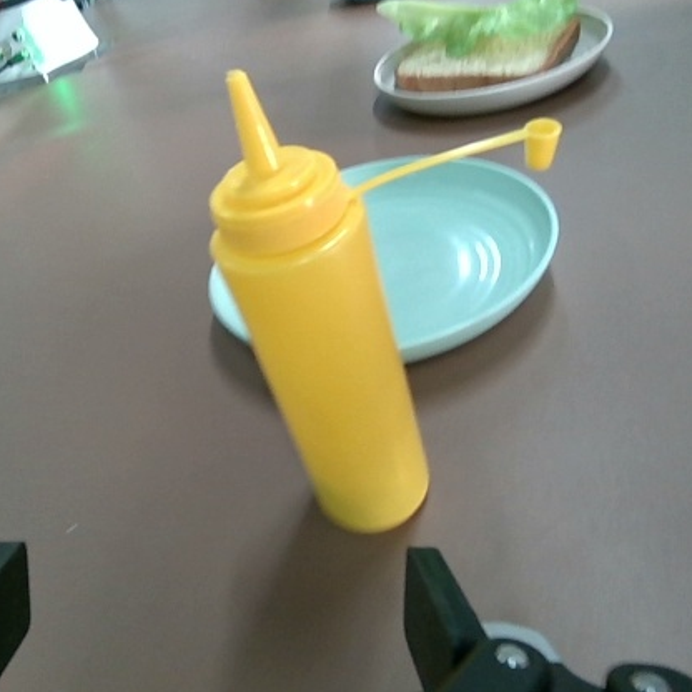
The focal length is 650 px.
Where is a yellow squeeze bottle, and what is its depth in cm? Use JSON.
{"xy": [291, 252], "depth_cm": 17.4}
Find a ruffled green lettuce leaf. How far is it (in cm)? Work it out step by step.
Pixel: (548, 7)
Edges: (401, 28), (574, 14)
Size in pixels = sqrt((574 - 401)^2 + (28 - 14)^2) = 174 px
True size: about 14.8 cm
Distance from the camera = focal length * true size / size in pixels = 650 * 14.8 / 174 = 55.3 cm
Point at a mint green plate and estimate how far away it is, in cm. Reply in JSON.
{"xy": [463, 230], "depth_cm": 39.1}
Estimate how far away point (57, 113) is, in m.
0.894
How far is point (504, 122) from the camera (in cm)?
50.5
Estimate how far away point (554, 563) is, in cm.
22.8
